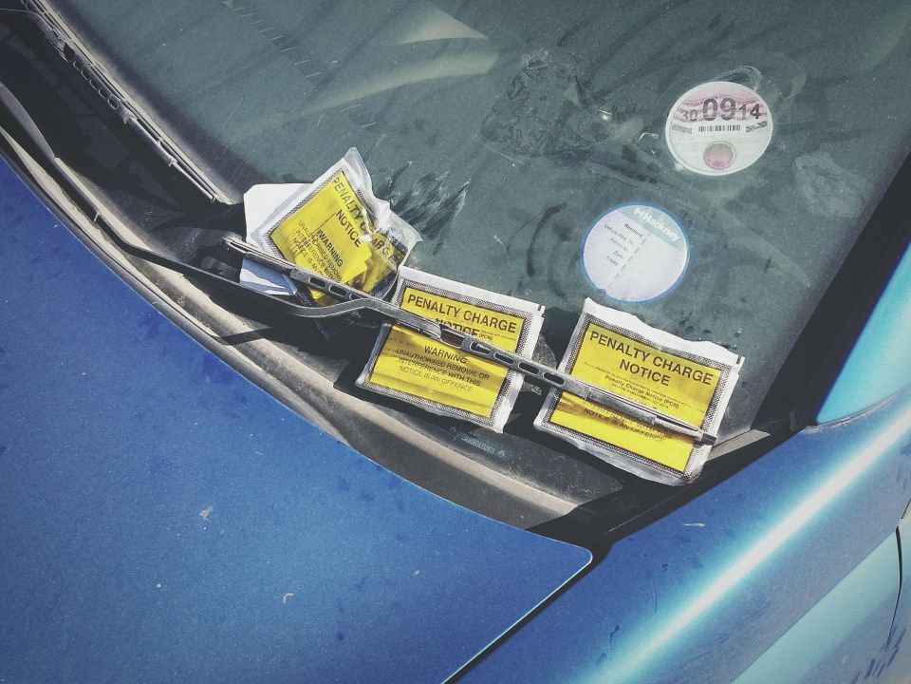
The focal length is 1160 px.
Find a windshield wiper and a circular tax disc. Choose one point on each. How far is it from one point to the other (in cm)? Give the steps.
Windshield wiper: pixel (463, 344), depth ≈ 82.0 cm
Circular tax disc: pixel (718, 128), depth ≈ 87.0 cm
Gap in the image plane ≈ 25.0 cm
Depth gap = 87.0 - 82.0 = 5.0 cm
Distance = √(gap in the image plane² + depth gap²) = √(25.0² + 5.0²) = 25.5 cm
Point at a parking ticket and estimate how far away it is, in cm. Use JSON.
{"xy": [644, 383], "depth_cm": 84.2}
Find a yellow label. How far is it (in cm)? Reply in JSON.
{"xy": [640, 386], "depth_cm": 84.3}
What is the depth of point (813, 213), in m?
0.856
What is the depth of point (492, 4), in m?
0.907
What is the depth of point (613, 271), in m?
0.866
